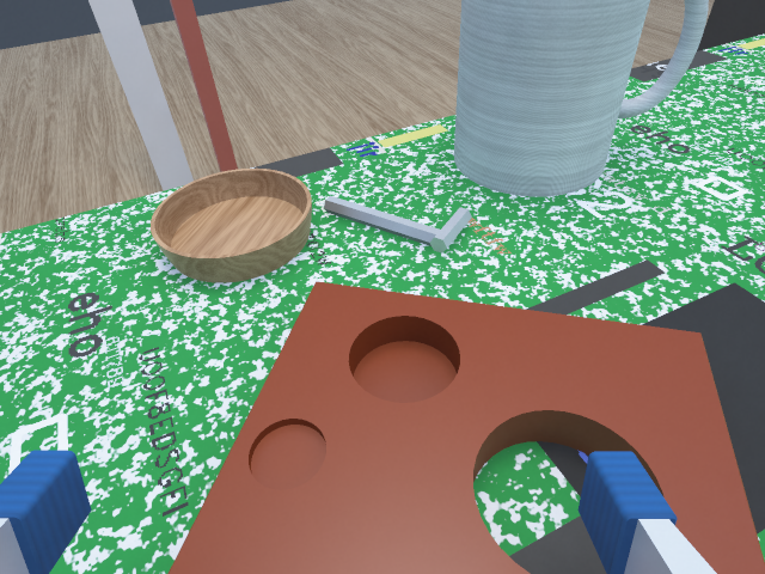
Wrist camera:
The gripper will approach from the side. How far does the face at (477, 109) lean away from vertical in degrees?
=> 0
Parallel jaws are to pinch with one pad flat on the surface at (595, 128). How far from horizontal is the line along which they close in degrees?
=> 0
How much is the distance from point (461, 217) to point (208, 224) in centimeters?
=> 13
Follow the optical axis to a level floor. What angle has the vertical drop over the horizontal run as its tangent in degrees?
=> 42
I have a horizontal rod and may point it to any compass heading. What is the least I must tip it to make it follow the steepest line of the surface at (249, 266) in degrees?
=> 79
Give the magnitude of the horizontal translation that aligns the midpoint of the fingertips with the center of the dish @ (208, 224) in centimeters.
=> 17
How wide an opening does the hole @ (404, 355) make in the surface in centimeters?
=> 4
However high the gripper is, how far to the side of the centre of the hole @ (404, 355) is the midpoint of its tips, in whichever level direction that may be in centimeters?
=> 6
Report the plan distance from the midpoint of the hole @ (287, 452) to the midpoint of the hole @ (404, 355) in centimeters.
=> 5
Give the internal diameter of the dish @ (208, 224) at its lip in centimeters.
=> 7
